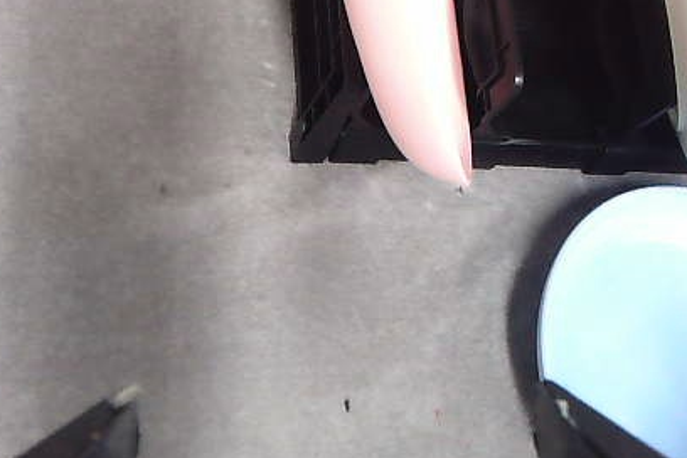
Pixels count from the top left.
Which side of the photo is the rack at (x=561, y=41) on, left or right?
Right
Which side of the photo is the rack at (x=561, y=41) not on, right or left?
Left
